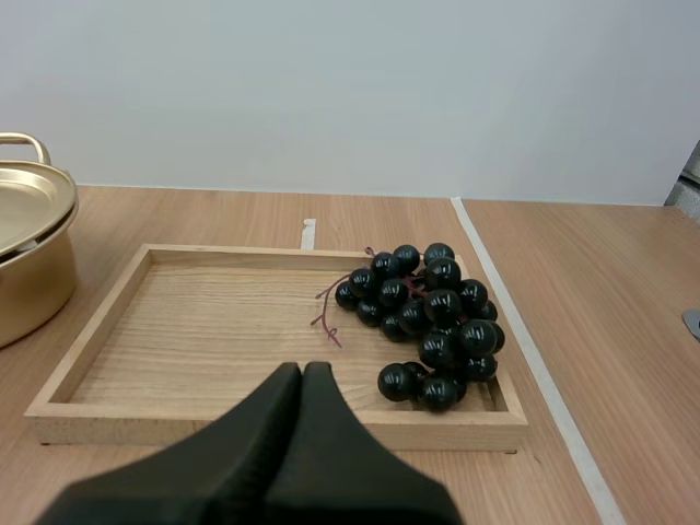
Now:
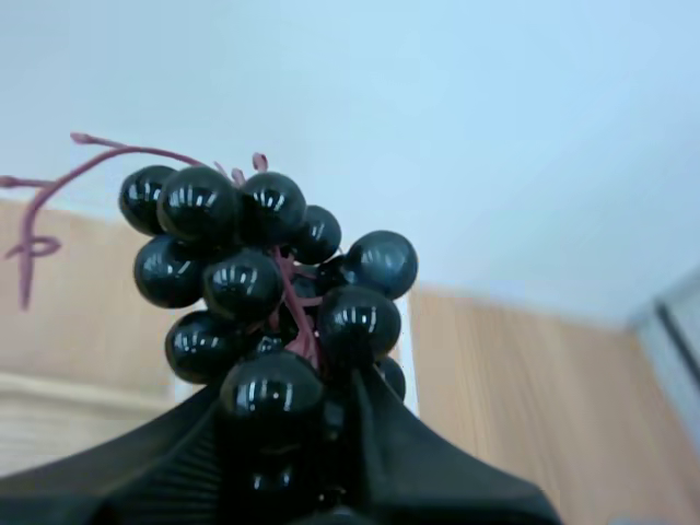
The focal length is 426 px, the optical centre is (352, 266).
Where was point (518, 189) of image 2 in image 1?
[513, 83]
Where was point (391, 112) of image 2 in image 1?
[407, 41]
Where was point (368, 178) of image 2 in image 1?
[401, 100]
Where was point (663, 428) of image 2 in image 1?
out of view
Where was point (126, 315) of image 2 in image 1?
[246, 229]
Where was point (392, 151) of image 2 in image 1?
[414, 73]
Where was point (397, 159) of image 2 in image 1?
[419, 78]
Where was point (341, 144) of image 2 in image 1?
[378, 76]
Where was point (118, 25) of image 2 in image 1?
[230, 23]
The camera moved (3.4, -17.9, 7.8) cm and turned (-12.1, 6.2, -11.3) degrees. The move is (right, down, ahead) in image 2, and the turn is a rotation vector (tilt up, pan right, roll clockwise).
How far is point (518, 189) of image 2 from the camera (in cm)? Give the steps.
Match in image 1: (513, 83)
Lens distortion: small
Without the rotation = (513, 83) rotated by (12.1, -6.2, 11.3) degrees = (521, 10)
Shift in y = 10 - 189 = -179 px
Pixels from centre = 10 - 266 = -256 px
Depth = (focal length * move down - pixels from centre * move ahead) / shift = (426 * (-17.9) - (-256) * 7.8) / (-179) = (-7625.4 - (-1996.8)) / (-179) = -5628.6 / (-179) = 31.4 cm
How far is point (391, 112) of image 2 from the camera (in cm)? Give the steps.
Match in image 1: (407, 41)
Lens distortion: small
Without the rotation = (407, 41) rotated by (12.1, -6.2, 11.3) degrees = (424, -72)
Shift in y = -72 - 112 = -184 px
Pixels from centre = -72 - 266 = -338 px
Depth = (focal length * move down - pixels from centre * move ahead) / shift = (426 * (-17.9) - (-338) * 7.8) / (-184) = (-7625.4 - (-2636.4)) / (-184) = -4989 / (-184) = 27.1 cm
